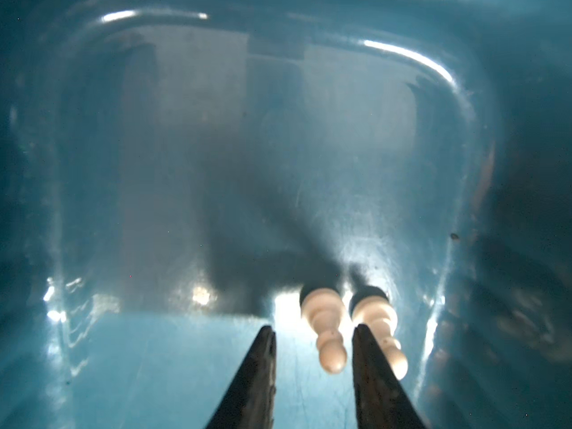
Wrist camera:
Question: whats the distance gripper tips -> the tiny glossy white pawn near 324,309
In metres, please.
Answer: 0.010 meters

